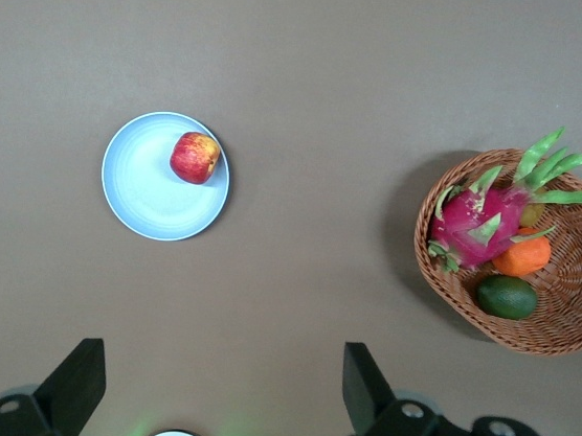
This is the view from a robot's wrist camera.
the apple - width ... 6.1 centimetres
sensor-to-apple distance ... 56.5 centimetres
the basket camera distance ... 61.1 centimetres
